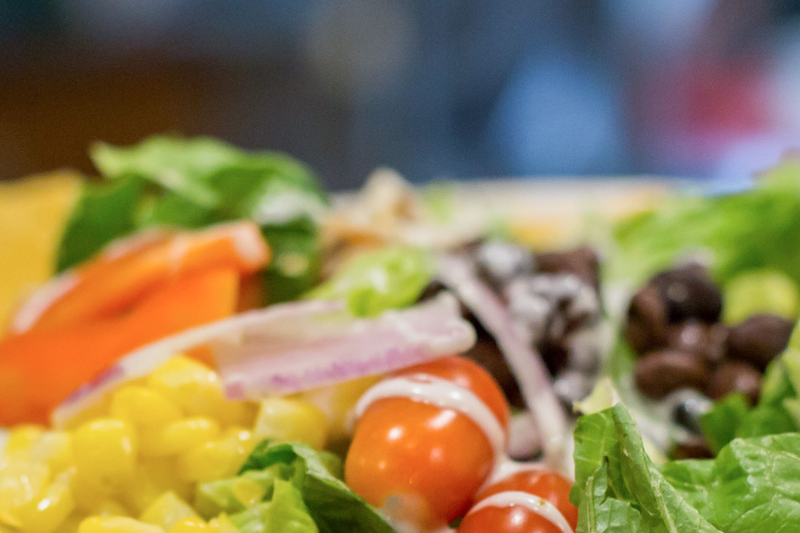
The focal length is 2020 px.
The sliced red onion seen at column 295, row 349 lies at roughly 30.1 cm from the camera.
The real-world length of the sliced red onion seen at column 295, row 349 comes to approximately 6.3 cm.
